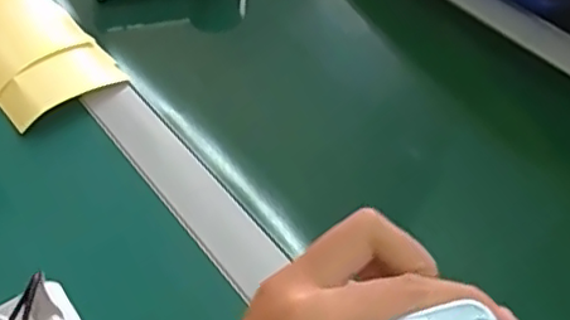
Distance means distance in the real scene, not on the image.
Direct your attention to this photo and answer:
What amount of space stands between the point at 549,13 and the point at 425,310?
0.485 m

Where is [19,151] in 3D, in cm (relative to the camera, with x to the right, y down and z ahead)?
(-20.1, -0.6, 52.9)

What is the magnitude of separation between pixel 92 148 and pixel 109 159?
0.015 meters

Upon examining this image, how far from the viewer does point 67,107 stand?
0.542 meters

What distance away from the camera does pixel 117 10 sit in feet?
2.214

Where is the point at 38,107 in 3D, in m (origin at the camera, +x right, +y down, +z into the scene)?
(-0.187, -0.039, 0.532)

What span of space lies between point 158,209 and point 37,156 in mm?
103

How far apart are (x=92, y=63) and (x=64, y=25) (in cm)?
18.5

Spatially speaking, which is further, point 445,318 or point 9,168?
point 9,168

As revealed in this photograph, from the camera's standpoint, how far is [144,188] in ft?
1.839

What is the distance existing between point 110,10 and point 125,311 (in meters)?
0.282

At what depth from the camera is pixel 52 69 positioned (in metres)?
0.549

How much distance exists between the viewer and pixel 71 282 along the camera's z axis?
1.806ft

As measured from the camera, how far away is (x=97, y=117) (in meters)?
0.559

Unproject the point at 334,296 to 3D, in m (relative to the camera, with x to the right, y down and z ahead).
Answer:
(0.018, 0.050, 0.273)

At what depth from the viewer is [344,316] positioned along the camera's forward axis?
27.1 cm

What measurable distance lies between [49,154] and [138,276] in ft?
0.400

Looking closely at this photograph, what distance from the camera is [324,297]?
27.2cm

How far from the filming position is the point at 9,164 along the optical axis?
20.69 inches

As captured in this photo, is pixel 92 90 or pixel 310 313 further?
pixel 92 90

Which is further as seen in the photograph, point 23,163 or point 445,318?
point 23,163
